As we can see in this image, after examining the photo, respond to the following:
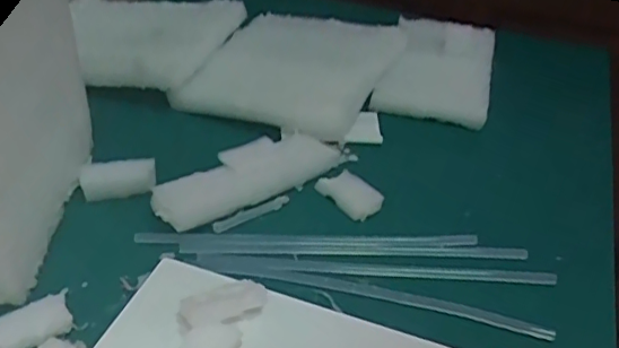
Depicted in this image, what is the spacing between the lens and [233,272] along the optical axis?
1.570 feet

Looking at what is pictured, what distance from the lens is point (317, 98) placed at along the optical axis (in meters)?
0.631

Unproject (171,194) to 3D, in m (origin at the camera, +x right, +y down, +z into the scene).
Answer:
(-0.109, 0.016, 0.504)

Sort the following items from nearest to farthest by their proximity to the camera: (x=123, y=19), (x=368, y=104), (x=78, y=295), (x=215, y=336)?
(x=215, y=336), (x=78, y=295), (x=368, y=104), (x=123, y=19)

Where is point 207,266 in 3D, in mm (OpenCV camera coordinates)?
(-77, 69, 482)

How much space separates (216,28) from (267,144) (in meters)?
0.247

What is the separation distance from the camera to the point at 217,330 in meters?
0.410

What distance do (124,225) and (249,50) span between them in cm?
24.2

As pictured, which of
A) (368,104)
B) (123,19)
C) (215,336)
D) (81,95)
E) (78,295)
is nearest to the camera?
(215,336)

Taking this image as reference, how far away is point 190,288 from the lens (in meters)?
0.432

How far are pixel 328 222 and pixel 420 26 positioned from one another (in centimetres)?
34.8

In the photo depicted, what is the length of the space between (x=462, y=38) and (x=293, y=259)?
36.6 cm

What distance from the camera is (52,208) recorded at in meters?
0.500

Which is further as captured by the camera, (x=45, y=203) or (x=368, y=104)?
(x=368, y=104)

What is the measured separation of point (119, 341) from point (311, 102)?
0.312 m

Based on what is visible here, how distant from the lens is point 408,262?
492mm

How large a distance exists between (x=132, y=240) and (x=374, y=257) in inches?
7.38

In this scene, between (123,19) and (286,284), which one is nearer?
(286,284)

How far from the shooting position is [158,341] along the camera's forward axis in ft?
1.302

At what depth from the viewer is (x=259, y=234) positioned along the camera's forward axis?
0.509m

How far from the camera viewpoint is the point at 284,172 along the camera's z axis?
0.555 meters

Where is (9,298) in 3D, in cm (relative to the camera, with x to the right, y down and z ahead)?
(-20.7, 8.6, 44.2)
